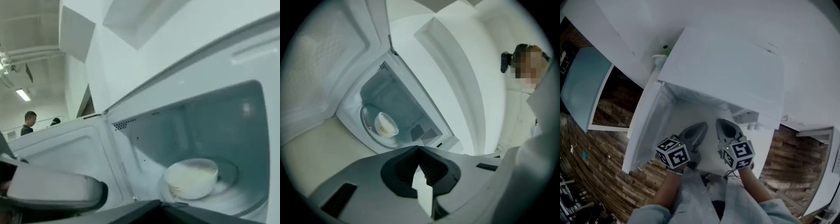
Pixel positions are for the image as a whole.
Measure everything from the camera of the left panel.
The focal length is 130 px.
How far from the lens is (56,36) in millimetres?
2254

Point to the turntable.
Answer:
(224, 186)

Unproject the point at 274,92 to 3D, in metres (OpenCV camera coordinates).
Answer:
(0.076, -0.014, 0.056)

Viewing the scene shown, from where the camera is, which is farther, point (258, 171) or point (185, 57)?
point (258, 171)

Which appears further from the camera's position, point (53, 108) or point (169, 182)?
point (53, 108)

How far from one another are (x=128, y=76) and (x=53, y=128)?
42.3cm

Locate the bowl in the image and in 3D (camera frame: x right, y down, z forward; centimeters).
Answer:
(192, 177), at (8.7, 10.9, 19.6)

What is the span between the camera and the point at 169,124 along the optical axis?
1.304 feet

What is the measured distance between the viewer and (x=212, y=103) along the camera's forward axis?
1.138 ft

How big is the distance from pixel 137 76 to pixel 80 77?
3.423 feet

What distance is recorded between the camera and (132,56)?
640mm

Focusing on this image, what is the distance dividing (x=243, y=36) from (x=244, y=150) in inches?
12.87

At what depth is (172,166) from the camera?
249 millimetres

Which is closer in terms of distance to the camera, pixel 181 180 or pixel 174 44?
pixel 181 180

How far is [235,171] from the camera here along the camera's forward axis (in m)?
0.229

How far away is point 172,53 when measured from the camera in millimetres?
481

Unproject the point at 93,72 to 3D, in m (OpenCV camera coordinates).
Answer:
(-0.253, -0.219, 0.736)

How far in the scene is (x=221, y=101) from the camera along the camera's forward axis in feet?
1.055

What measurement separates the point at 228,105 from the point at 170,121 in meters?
0.171
